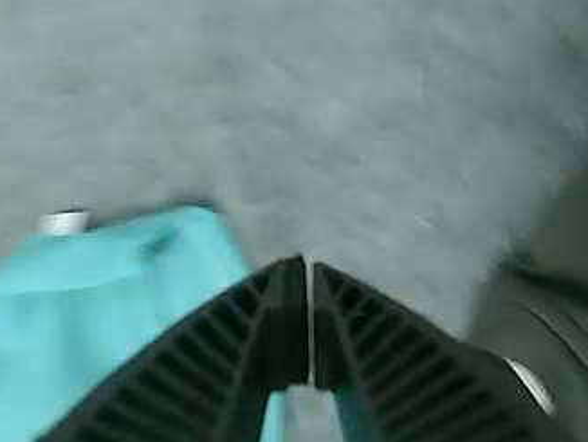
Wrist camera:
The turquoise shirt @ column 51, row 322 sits 30.3 centimeters from the camera.
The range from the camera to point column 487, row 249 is 27.7 centimeters.
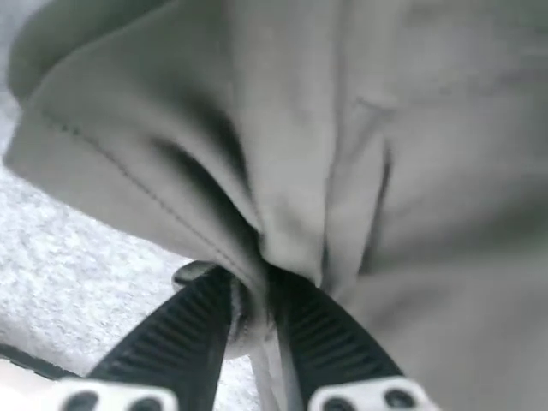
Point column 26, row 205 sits 14.4 centimeters from the camera.
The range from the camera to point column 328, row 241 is 12.8 centimeters.
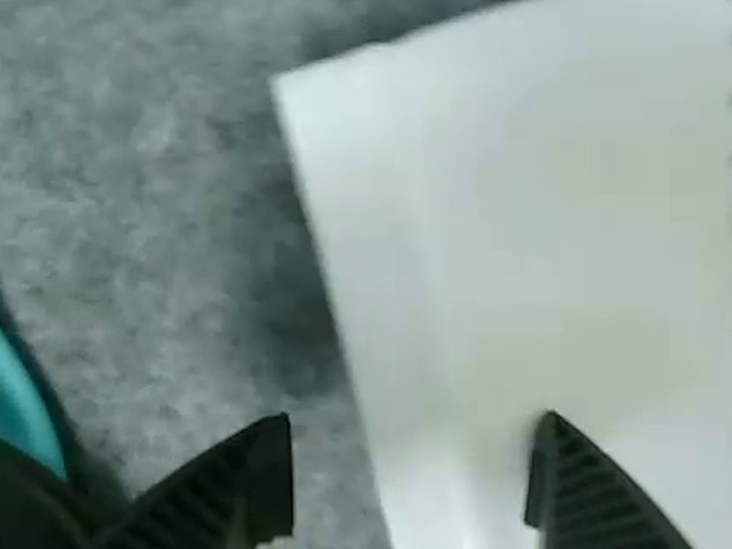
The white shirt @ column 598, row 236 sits 13.8 centimeters from the camera.
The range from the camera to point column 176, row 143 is 14.5 centimeters.
